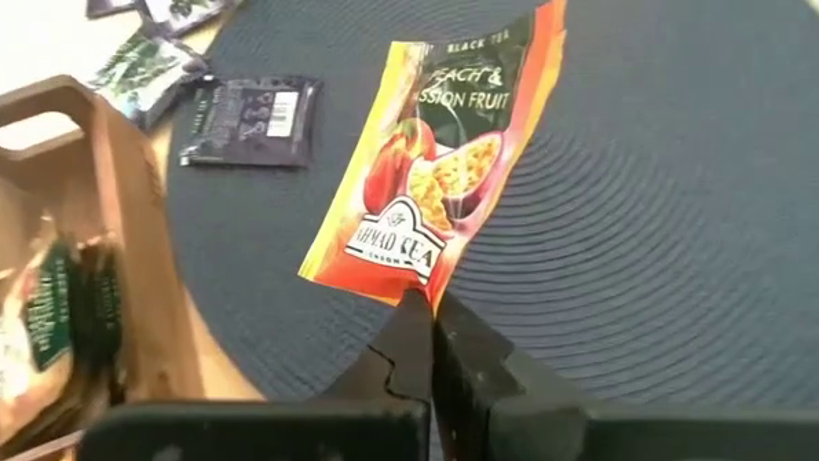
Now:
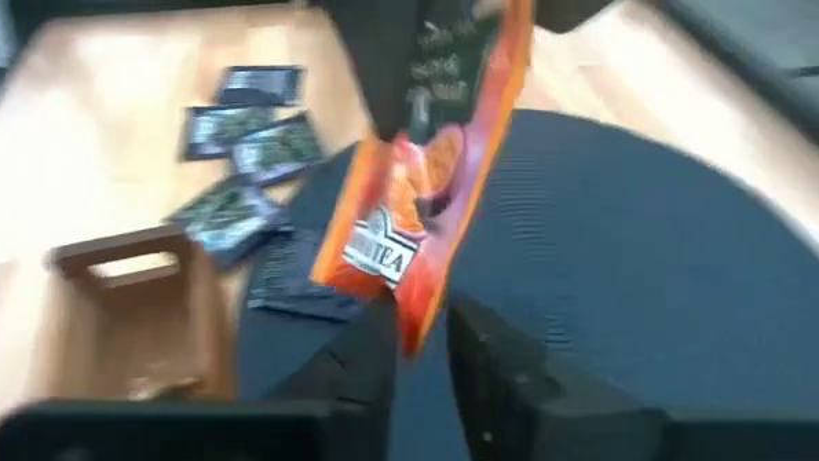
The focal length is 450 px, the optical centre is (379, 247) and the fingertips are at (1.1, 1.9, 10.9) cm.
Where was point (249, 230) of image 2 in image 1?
[170, 84]
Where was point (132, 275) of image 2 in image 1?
[38, 146]
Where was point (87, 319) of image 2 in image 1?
out of view
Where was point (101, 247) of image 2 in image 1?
out of view
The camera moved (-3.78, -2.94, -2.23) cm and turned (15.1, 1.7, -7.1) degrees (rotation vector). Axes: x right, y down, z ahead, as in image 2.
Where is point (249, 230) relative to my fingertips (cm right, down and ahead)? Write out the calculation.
Match in image 1: (170, 84)
Lens distortion: small
With the camera's turn undone = (170, 84) rotated by (-15.1, -1.7, 7.1) degrees = (181, 184)
Shift in x = 181 - 249 = -68 px
Pixels from centre = 181 - 379 = -198 px
Depth = (focal length * move right - pixels from centre * move ahead) / shift = (450 * (-3.78) - (-198) * (-2.23)) / (-68) = (-1701 - 441.54) / (-68) = -2142.54 / (-68) = 31.5 cm
Right of the camera = (x - centre x) * depth / focal length = (249 - 379) * 31.5 / 450 = -9.1 cm
Down from the camera = (y - centre y) * depth / focal length = (230 - 247) * 31.5 / 450 = -1.2 cm
From the fingertips = (right, down, depth) - fingertips = (-9.1, -1.2, 31.5) - (1.1, 1.9, 10.9) = (-10.2, -3.1, 20.6) cm
Between the fingers? no
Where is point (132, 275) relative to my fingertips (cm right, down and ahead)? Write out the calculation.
Match in image 1: (38, 146)
Lens distortion: small
With the camera's turn undone = (38, 146) rotated by (-15.1, -1.7, 7.1) degrees = (37, 224)
Shift in x = 37 - 132 = -95 px
Pixels from centre = 37 - 379 = -342 px
Depth = (focal length * move right - pixels from centre * move ahead) / shift = (450 * (-3.78) - (-342) * (-2.23)) / (-95) = (-1701 - 762.66) / (-95) = -2463.66 / (-95) = 25.9 cm
Right of the camera: about -14.4 cm
Down from the camera: about 1.6 cm
From the fingertips = (right, down, depth) - fingertips = (-14.4, 1.6, 25.9) - (1.1, 1.9, 10.9) = (-15.5, -0.3, 15.0) cm
Between the fingers? no
